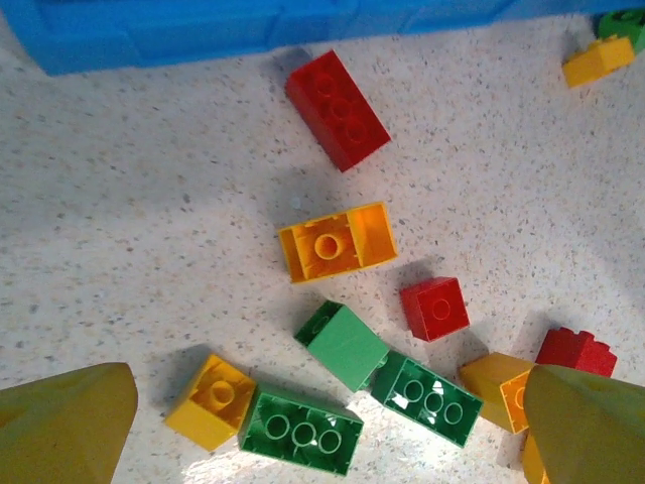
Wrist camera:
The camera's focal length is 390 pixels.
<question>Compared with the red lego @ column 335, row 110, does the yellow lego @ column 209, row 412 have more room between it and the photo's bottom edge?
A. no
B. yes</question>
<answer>A</answer>
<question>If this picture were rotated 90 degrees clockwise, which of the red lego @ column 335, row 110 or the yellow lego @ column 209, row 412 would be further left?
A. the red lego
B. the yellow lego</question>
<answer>B</answer>
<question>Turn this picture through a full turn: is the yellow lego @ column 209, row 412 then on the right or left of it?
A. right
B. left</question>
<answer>B</answer>
